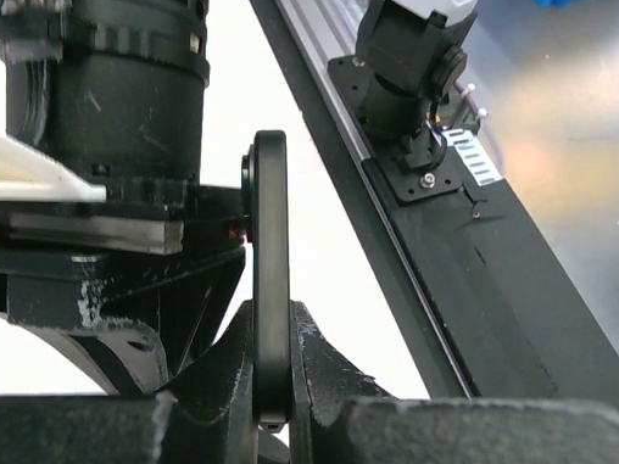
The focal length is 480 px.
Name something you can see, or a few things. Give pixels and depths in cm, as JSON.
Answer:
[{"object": "black phone", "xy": [269, 286], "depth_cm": 10.1}]

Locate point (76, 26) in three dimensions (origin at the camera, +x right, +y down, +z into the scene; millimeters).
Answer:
(-56, -50, 114)

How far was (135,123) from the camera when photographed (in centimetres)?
12.2

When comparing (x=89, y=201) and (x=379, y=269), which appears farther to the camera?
(x=379, y=269)

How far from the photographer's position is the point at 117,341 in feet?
0.444

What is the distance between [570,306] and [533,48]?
0.341m

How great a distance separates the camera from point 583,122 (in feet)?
1.796

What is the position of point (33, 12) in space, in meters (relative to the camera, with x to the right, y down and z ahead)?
(-0.066, -0.053, 0.113)

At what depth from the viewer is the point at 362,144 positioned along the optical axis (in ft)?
1.611

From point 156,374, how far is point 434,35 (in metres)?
0.325

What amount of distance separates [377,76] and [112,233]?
0.394 meters

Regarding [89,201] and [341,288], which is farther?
[341,288]

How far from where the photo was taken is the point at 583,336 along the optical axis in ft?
1.351

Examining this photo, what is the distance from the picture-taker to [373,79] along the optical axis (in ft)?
1.492

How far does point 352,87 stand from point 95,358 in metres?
0.441

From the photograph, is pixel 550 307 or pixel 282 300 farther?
pixel 550 307

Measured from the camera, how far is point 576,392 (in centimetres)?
38.6

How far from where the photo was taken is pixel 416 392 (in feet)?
1.231
